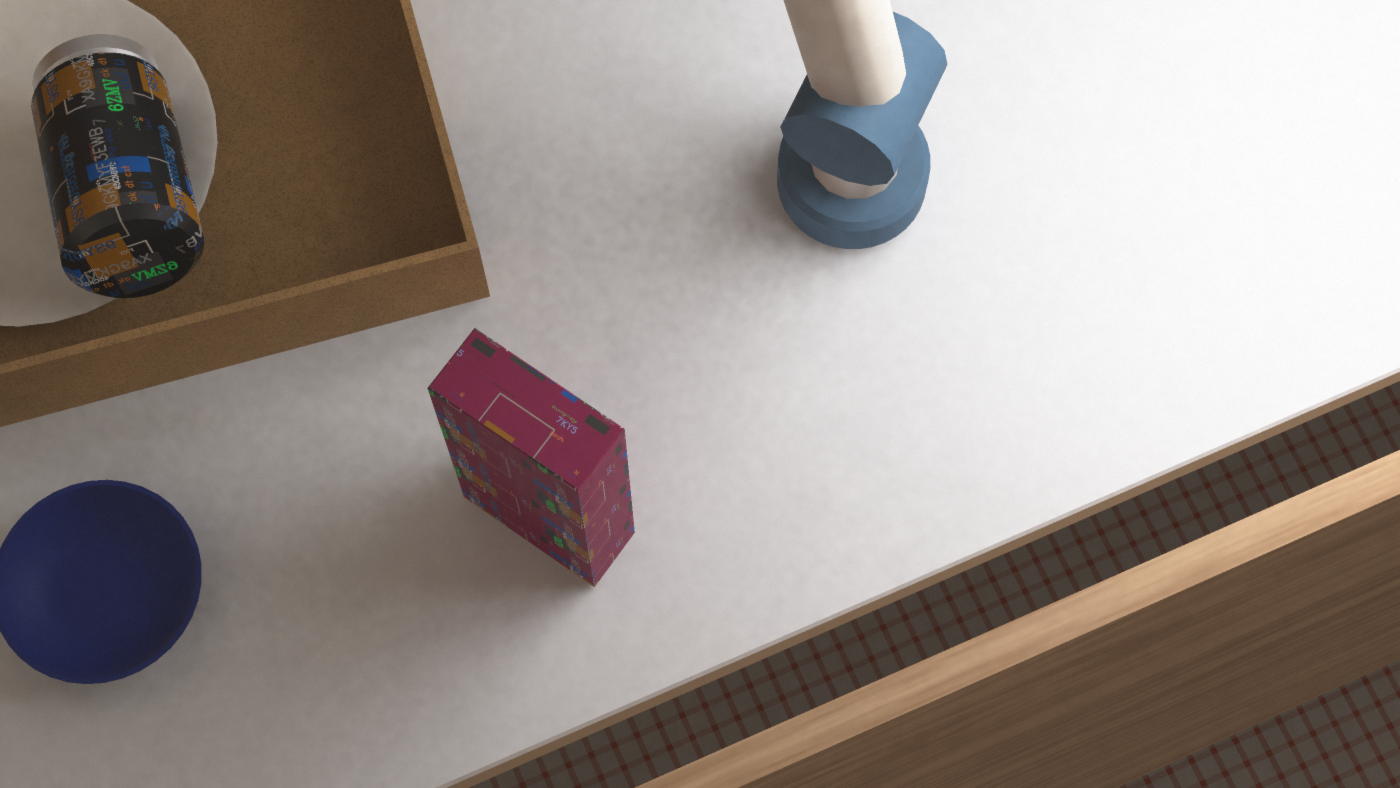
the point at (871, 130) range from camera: 1.24 metres.
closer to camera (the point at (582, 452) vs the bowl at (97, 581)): The point at (582, 452).
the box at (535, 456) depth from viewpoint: 1.14 metres.
